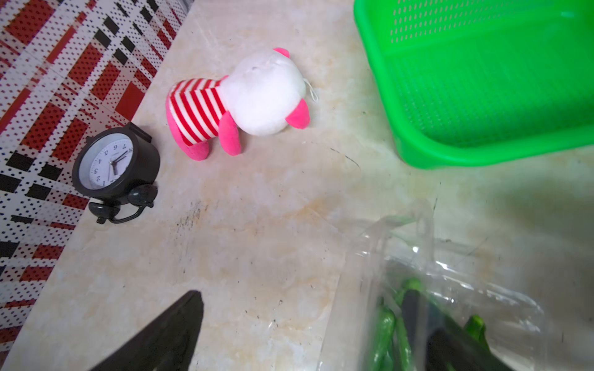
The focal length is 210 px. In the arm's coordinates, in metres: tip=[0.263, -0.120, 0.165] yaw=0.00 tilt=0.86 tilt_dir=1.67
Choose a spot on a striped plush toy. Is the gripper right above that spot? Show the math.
Striped plush toy: pixel (254, 99)
Going straight down, the gripper lands at: (315, 285)
Error right in the image ≈ -0.066 m
Error up in the image ≈ 0.199 m
Image right, in the arm's axes = (cos(yaw), sin(yaw)) = (cos(0.00), sin(0.00)) = (1.000, 0.000)
Image up, in the arm's axes = (-sin(yaw), cos(yaw)) = (0.000, 1.000)
Move = error right * image right + error up * image up = -0.066 * (1.000, 0.000) + 0.199 * (0.000, 1.000) = (-0.066, 0.199) m
New position = tip + move = (0.263, -0.120) + (-0.066, 0.199) = (0.197, 0.079) m
Length of the move = sqrt((-0.066)^2 + 0.199^2) = 0.210 m
Lined up (within 0.02 m)? 0.210 >= 0.02, so no
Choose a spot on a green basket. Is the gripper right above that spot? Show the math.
Green basket: pixel (483, 68)
Going straight down, the gripper lands at: (315, 285)
Error right in the image ≈ 0.255 m
Error up in the image ≈ 0.272 m
Image right, in the arm's axes = (cos(yaw), sin(yaw)) = (cos(0.00), sin(0.00)) = (1.000, 0.000)
Image up, in the arm's axes = (-sin(yaw), cos(yaw)) = (0.000, 1.000)
Move = error right * image right + error up * image up = 0.255 * (1.000, 0.000) + 0.272 * (0.000, 1.000) = (0.255, 0.272) m
New position = tip + move = (0.263, -0.120) + (0.255, 0.272) = (0.518, 0.152) m
Length of the move = sqrt(0.255^2 + 0.272^2) = 0.373 m
Lined up (within 0.02 m)? 0.373 >= 0.02, so no
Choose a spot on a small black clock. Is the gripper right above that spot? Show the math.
Small black clock: pixel (118, 161)
Going straight down, the gripper lands at: (315, 285)
Error right in the image ≈ -0.287 m
Error up in the image ≈ 0.157 m
Image right, in the arm's axes = (cos(yaw), sin(yaw)) = (cos(0.00), sin(0.00)) = (1.000, 0.000)
Image up, in the arm's axes = (-sin(yaw), cos(yaw)) = (0.000, 1.000)
Move = error right * image right + error up * image up = -0.287 * (1.000, 0.000) + 0.157 * (0.000, 1.000) = (-0.287, 0.157) m
New position = tip + move = (0.263, -0.120) + (-0.287, 0.157) = (-0.024, 0.037) m
Length of the move = sqrt((-0.287)^2 + 0.157^2) = 0.327 m
Lined up (within 0.02 m)? 0.327 >= 0.02, so no
